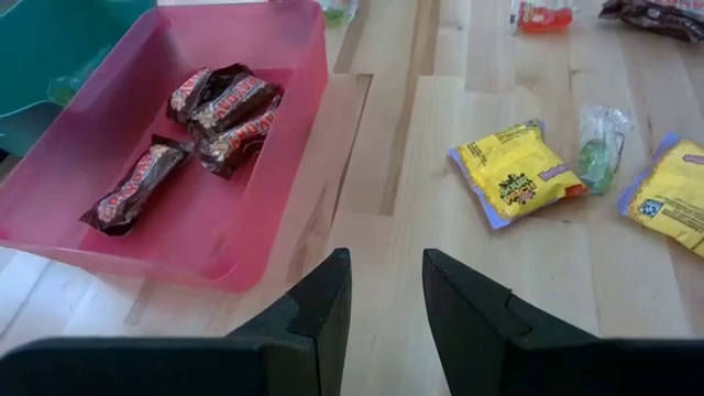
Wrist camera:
Query: Would the horizontal pixel coordinate of the centre be larger than that of the pink bin seen at (199, 242)?
Result: yes
Query: If the arm jogs its gripper a bit to the left in the camera image, does that move it away from or toward the yellow packet seen at (661, 201)?
Result: away from
